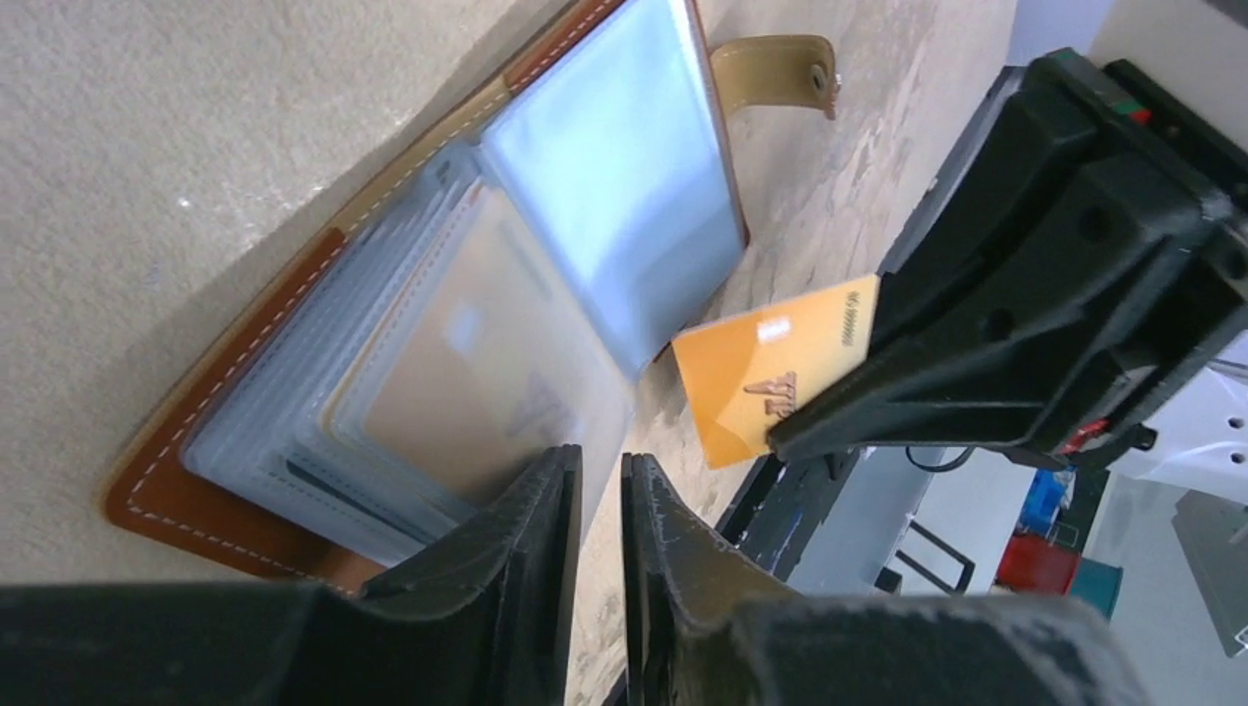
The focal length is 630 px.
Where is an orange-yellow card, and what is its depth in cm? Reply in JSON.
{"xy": [760, 359], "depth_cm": 18.1}
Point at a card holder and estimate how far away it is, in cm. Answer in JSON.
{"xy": [768, 69], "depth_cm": 17.4}
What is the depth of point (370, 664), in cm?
3.7
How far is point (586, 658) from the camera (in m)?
0.25
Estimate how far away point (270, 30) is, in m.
0.10
